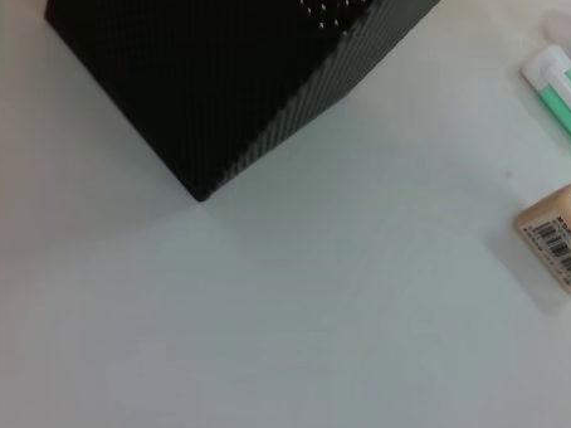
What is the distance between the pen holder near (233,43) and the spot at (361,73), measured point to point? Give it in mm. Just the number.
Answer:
71
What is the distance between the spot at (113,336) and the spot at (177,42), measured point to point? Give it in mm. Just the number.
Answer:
75
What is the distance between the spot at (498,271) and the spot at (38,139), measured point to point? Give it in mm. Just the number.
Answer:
149
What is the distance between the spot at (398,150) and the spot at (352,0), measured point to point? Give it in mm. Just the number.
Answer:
118
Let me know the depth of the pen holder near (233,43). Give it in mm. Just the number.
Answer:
169
